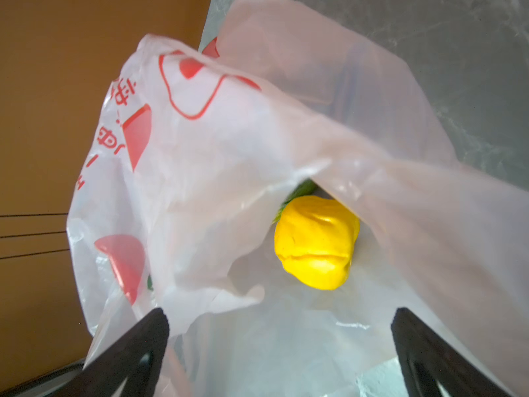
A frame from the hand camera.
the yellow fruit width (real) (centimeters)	6.4
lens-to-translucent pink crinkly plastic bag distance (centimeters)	15.3
